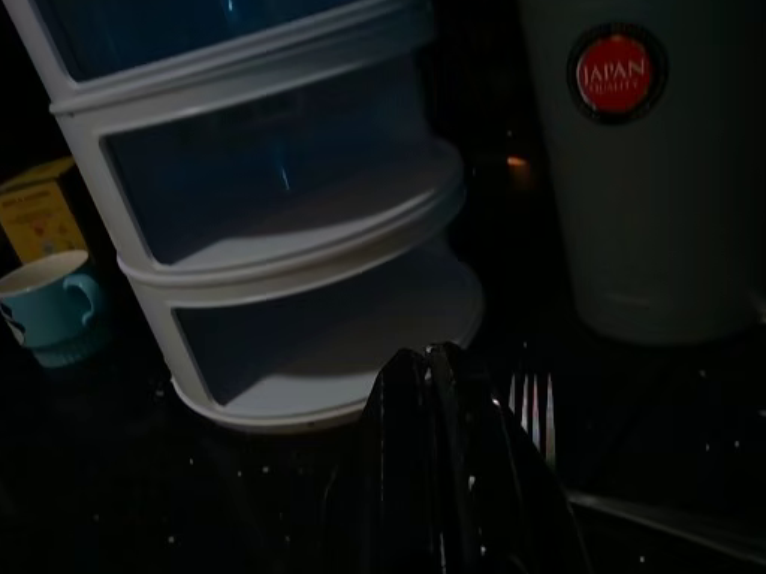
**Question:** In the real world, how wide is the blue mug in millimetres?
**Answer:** 84 mm

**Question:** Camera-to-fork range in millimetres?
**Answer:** 305 mm

